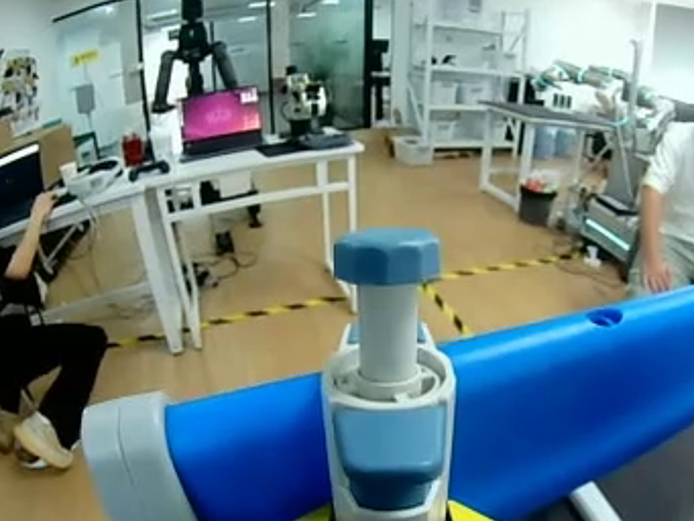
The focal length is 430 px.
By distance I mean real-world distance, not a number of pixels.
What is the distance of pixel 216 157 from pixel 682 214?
1687 millimetres

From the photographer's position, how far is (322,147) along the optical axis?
1588mm

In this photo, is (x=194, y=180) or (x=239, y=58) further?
(x=239, y=58)

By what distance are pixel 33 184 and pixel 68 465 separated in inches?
43.14

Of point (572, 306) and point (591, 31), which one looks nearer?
point (572, 306)

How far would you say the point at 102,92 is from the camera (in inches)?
179.41

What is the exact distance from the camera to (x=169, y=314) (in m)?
1.65

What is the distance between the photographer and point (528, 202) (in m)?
2.76

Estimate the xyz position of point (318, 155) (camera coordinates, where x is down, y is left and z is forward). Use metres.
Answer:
(-0.378, 0.104, 1.519)

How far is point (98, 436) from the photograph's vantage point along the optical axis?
3.10 inches

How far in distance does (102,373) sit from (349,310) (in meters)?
1.16

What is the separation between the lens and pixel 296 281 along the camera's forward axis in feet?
7.23

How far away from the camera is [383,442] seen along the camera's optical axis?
68mm

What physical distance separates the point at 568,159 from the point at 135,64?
5.38 m

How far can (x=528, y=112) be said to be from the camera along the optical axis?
110.75 inches

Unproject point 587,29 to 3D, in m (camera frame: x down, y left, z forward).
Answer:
(-3.135, -2.876, 4.336)

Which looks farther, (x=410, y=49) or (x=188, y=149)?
(x=410, y=49)

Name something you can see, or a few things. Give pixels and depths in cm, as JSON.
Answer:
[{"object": "pipette", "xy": [387, 428], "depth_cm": 6.9}]
